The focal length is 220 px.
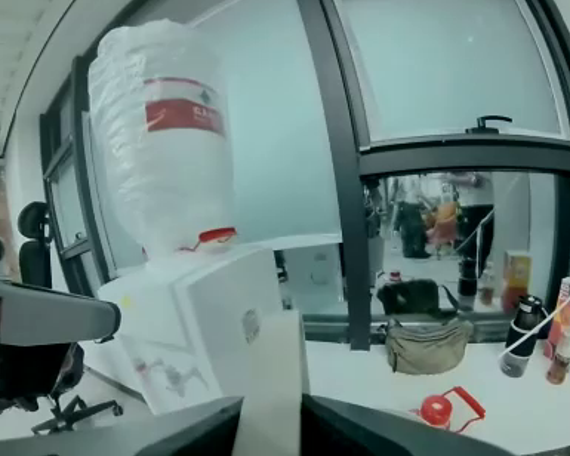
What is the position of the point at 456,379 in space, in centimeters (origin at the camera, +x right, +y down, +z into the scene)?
(53.8, 42.5, 47.8)

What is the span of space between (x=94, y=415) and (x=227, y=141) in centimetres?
171.1

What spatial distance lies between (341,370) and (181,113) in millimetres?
831

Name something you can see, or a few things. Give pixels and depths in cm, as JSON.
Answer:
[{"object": "white handle", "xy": [268, 422], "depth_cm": 6.3}]

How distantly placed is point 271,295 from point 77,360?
1.109 m

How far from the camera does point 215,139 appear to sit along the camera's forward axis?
1.338 feet

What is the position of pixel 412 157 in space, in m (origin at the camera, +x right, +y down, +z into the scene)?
(0.397, -0.236, 0.671)

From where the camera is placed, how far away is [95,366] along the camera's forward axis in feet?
3.091

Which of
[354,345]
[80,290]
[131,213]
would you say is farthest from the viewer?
[80,290]

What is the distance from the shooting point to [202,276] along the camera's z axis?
11.75 inches

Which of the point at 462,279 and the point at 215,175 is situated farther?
the point at 462,279

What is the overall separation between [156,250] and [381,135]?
0.732 metres

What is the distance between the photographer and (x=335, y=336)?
2.727 feet

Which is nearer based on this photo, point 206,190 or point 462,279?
point 206,190

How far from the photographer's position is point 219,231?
421 millimetres

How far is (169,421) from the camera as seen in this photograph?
52 millimetres

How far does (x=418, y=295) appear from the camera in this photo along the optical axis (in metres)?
0.871

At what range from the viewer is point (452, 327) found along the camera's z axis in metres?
0.529
